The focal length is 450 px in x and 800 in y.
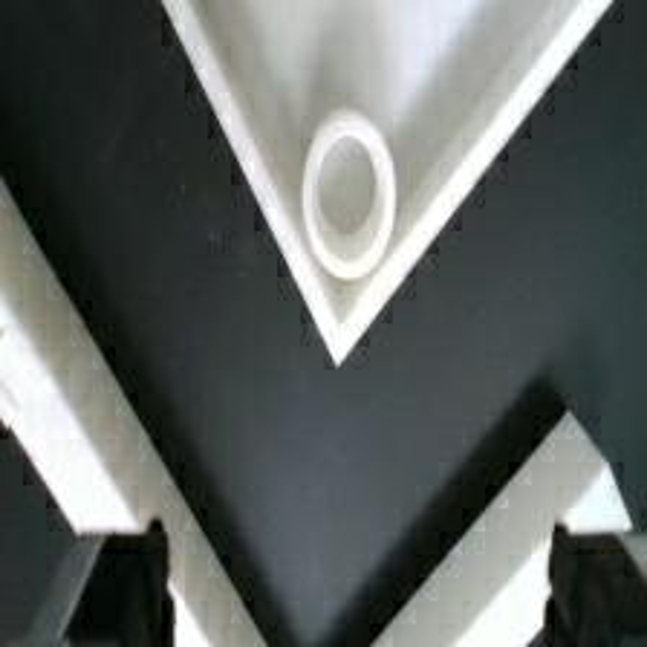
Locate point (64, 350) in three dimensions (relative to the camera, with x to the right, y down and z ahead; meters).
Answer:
(-0.100, 0.007, 0.174)

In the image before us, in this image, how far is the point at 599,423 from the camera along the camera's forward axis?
8.17 inches

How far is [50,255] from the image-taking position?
7.29 inches

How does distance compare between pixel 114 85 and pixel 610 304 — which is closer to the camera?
pixel 114 85

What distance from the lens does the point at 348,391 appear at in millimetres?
198

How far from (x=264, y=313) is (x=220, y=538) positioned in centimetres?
6.4

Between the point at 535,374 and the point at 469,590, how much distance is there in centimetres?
6.0

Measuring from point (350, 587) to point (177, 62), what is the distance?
0.489 feet

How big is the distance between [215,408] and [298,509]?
4.6cm

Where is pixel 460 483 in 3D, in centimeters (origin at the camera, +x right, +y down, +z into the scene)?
(6.0, 4.2, 20.8)

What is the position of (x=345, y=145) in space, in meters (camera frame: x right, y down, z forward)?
(0.007, -0.039, 0.181)

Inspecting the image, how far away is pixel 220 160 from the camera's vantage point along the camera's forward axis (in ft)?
0.59

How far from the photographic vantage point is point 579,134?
18.5cm

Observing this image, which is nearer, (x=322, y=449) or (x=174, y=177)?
(x=174, y=177)

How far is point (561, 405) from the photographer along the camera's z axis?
0.20m

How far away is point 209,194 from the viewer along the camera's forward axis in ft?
0.60

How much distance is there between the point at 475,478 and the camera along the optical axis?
0.21 m

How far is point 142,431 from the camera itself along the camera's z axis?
7.56 inches

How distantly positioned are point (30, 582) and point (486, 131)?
226 millimetres

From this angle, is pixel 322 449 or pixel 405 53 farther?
pixel 322 449

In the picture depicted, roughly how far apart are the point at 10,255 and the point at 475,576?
7.77 inches
